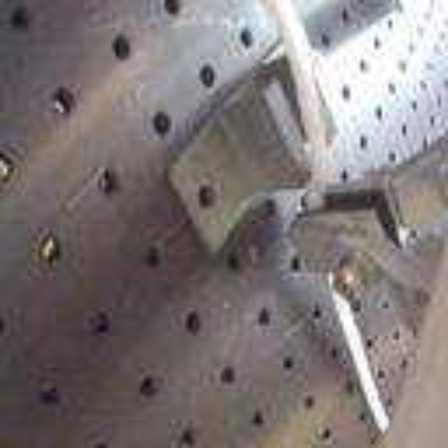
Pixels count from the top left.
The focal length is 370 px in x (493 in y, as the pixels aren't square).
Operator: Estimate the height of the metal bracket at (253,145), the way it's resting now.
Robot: Approximately 3.0 centimeters.
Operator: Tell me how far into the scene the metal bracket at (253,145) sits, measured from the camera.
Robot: Approximately 13.1 centimeters.
